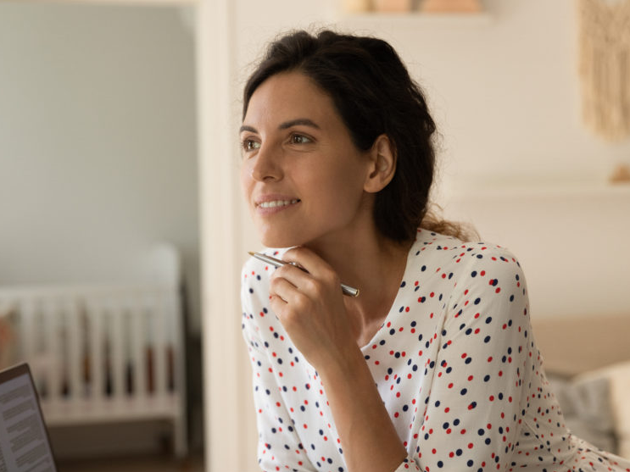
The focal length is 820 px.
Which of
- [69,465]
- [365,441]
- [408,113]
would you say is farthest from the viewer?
[69,465]

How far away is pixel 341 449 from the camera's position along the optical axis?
3.76 feet

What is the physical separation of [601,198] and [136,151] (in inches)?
108

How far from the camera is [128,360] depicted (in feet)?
14.2

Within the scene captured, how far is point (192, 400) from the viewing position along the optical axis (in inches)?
184

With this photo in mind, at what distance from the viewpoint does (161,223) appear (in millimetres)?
5008

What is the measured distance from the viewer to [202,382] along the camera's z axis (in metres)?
4.67

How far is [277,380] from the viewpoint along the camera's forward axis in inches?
49.9

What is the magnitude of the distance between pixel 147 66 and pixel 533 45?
2.48 metres

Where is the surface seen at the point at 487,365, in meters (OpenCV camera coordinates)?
(0.21, 0.16, 1.02)

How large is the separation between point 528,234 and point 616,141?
549mm

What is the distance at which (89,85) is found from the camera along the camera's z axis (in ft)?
16.1

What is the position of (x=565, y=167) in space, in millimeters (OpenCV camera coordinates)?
(1061, -291, 3544)

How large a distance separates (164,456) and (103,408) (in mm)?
573

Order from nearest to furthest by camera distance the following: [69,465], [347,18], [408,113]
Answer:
[408,113] < [347,18] < [69,465]

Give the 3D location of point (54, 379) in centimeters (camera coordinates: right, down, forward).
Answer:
(-130, 72, 400)

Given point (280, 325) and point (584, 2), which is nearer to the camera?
point (280, 325)

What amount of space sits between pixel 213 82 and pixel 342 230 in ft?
7.02

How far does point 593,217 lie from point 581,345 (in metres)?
0.62

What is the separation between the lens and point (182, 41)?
198 inches

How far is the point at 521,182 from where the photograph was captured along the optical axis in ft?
11.5

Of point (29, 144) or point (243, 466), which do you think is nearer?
point (243, 466)

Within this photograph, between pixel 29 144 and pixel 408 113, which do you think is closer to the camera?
pixel 408 113
